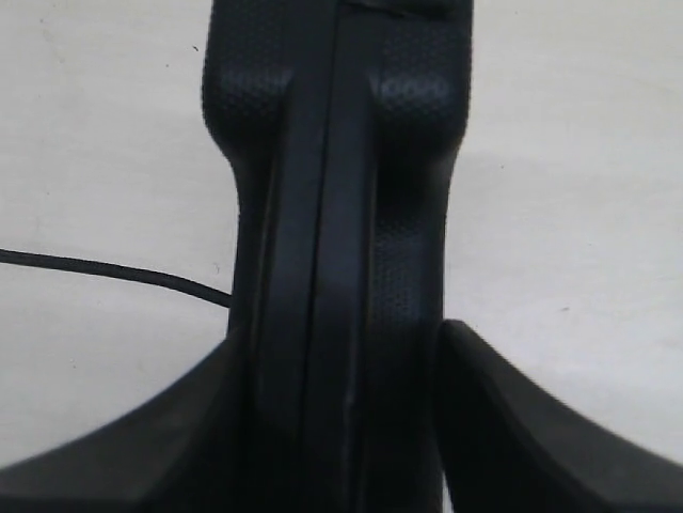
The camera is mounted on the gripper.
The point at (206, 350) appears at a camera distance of 30.2cm.
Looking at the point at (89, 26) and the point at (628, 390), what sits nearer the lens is the point at (628, 390).
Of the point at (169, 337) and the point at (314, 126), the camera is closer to the point at (314, 126).
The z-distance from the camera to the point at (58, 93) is 33.6cm.
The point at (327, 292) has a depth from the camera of 10.2cm.
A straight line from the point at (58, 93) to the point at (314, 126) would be 29.3cm long.
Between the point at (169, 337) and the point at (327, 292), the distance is 22.8cm.
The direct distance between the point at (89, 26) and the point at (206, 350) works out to 22.4cm.
